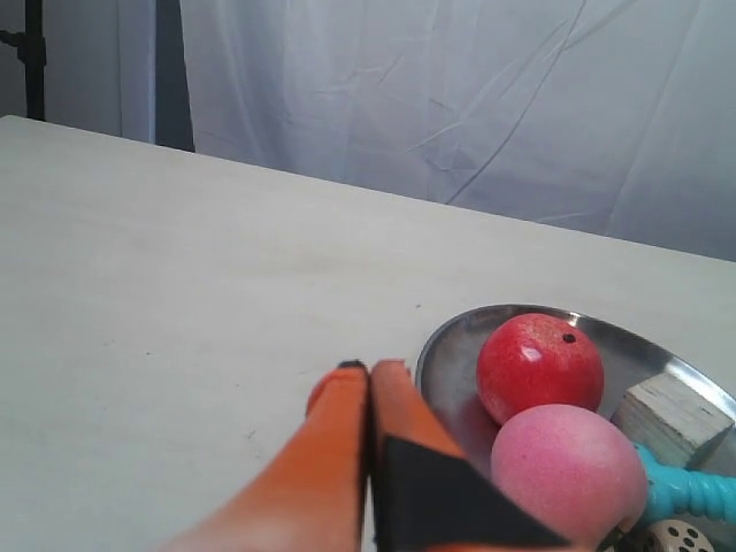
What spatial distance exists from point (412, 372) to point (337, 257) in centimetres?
16.8

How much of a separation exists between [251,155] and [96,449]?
62.7 cm

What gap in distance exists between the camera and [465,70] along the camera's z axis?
0.783 meters

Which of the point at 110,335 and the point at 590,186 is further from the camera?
the point at 590,186

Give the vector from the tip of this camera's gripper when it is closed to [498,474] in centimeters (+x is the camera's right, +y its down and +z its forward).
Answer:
(7.1, 9.0, 19.2)

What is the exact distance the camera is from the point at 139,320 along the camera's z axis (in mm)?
416

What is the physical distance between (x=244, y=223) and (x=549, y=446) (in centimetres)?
37.8

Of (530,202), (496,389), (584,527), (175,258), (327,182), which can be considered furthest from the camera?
(530,202)

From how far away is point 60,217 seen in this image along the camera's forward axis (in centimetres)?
51.5

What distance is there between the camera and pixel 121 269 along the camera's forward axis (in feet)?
1.526

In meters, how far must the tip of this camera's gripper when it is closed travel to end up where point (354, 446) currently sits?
0.037

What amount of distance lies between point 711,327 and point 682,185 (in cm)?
32.4

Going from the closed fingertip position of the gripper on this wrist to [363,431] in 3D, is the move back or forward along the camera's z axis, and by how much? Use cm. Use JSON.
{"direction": "back", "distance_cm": 2.7}

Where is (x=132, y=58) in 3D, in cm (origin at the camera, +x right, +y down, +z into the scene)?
(-42.3, -35.0, 103.6)

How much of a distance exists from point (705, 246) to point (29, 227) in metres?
0.906

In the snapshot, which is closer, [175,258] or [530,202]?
[175,258]

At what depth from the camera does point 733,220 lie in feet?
2.818

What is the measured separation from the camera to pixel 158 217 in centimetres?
55.2

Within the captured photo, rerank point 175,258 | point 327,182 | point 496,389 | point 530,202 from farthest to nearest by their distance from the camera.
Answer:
point 530,202, point 327,182, point 175,258, point 496,389

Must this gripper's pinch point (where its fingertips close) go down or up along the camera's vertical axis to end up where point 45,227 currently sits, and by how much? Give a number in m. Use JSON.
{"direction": "up", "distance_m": 0.052}

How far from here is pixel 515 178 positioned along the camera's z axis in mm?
856

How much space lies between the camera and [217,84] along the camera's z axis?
84.2 cm

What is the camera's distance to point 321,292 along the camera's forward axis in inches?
19.47

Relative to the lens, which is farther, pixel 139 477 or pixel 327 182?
pixel 327 182

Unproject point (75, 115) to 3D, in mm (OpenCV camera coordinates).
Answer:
(-517, -241, 1018)

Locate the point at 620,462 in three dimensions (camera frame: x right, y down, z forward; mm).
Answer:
(128, 106, 287)

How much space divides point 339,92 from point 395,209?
0.227 m
